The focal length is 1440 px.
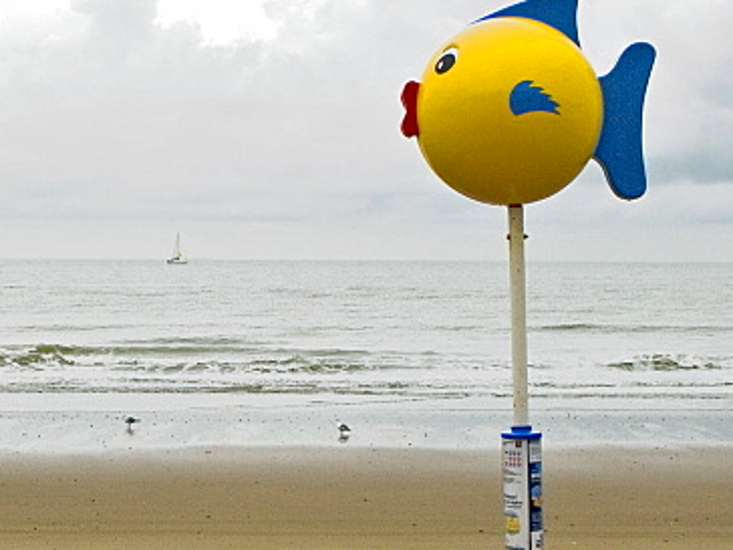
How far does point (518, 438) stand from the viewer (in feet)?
15.9

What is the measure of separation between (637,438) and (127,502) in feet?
26.2

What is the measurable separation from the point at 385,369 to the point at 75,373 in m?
6.68

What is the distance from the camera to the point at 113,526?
12039 mm

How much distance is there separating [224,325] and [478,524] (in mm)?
39023

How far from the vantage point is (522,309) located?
4843 mm

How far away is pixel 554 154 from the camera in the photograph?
4.89 metres

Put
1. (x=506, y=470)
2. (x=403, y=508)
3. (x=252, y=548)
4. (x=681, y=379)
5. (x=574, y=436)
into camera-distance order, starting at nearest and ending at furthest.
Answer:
1. (x=506, y=470)
2. (x=252, y=548)
3. (x=403, y=508)
4. (x=574, y=436)
5. (x=681, y=379)

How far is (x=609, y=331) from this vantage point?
47482 millimetres

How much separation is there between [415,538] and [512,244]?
7146 mm

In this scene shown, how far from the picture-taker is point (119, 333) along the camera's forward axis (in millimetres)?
45073

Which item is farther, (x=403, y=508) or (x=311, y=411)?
(x=311, y=411)

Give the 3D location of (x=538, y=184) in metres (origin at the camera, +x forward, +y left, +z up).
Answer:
(4.94, -0.57, 0.30)

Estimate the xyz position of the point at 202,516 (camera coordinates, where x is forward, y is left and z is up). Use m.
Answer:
(12.63, 1.45, -2.14)

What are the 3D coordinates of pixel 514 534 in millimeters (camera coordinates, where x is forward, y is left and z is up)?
(4945, -496, -883)

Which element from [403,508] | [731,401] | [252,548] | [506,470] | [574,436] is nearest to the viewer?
[506,470]

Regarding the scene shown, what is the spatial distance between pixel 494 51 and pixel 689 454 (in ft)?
43.6

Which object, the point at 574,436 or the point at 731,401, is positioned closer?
the point at 574,436

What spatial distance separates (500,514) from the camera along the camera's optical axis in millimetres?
13068

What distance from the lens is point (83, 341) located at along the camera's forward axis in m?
40.6

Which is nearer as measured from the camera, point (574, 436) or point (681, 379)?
point (574, 436)

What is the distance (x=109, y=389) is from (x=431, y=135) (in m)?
21.3

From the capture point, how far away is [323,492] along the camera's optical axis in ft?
46.2
